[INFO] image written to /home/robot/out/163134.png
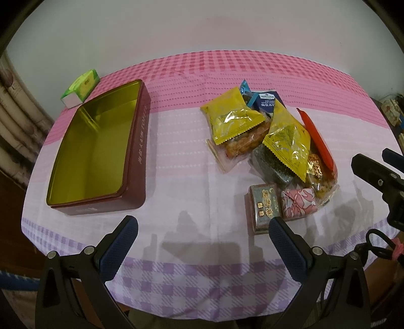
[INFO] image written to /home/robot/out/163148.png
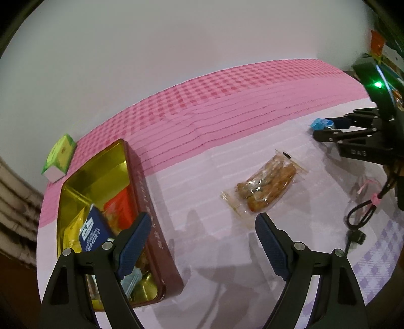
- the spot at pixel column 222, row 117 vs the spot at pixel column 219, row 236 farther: The spot at pixel column 222, row 117.
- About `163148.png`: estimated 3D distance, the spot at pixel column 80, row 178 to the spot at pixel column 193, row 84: 35.9 centimetres.
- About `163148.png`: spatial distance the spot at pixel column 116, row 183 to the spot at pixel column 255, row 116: 26.8 centimetres.
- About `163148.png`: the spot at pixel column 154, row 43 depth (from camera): 29.4 centimetres.
